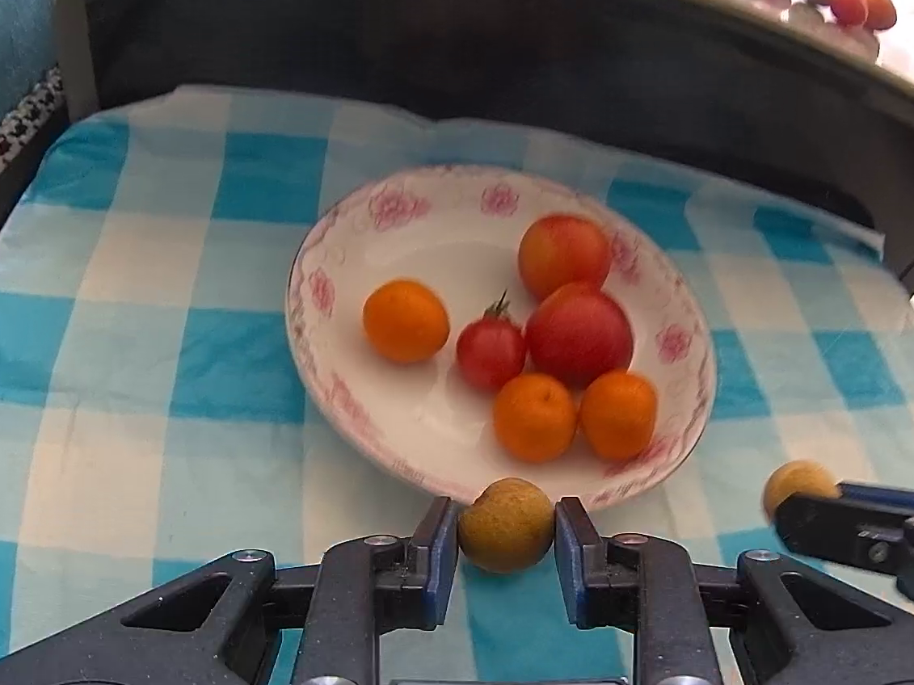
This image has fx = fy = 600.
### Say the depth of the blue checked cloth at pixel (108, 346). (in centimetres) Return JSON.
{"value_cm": 21.8}

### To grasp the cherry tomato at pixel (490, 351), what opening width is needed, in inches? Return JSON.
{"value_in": 1.2}

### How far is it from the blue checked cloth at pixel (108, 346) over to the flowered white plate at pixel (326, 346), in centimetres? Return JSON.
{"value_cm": 10.1}

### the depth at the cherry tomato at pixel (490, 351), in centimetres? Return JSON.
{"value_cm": 24.1}

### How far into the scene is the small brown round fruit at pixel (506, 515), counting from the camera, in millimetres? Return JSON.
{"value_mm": 145}

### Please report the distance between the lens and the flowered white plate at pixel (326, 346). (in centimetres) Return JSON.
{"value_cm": 23.0}

